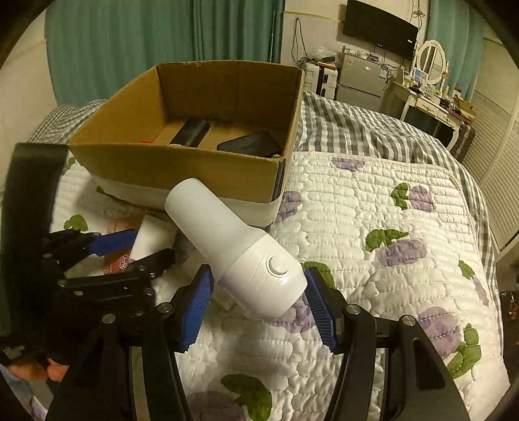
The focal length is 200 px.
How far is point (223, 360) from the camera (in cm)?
12.6
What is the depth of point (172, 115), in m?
0.289
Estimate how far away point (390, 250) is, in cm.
16.2
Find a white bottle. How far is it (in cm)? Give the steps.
Pixel: (233, 246)
Edge pixels: (211, 272), (250, 226)
Apparent size = sqrt((250 - 211)^2 + (272 - 226)^2) = 60 px
True size ≈ 3.3 cm
Distance from the camera = focal length * true size / apparent size = 200 * 3.3 / 60 = 11.0 cm
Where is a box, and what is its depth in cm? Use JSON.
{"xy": [181, 168], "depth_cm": 12.7}
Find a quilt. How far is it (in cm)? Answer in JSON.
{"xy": [373, 200], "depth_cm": 21.5}
